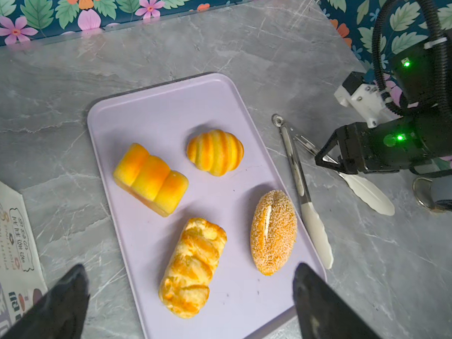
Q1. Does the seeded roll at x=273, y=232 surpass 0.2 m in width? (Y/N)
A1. N.

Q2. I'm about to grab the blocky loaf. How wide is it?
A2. Looks like 0.056 m.

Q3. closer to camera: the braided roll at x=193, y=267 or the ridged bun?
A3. The braided roll.

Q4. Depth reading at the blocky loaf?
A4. Roughly 0.314 m.

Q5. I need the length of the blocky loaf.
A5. Approximately 0.088 m.

